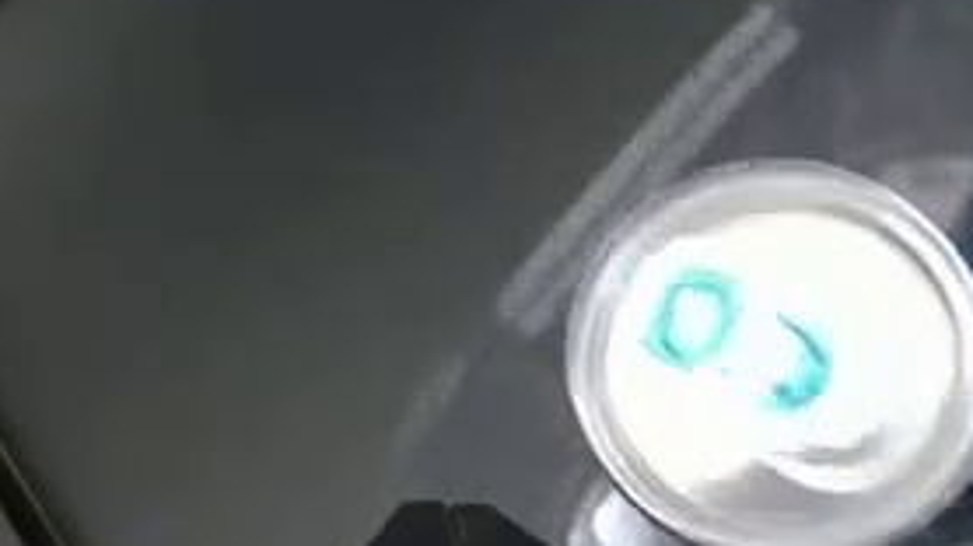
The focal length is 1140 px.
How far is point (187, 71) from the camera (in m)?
0.360
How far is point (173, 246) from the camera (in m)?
0.349
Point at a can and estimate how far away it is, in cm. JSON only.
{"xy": [785, 337], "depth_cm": 14.9}
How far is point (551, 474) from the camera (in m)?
0.297
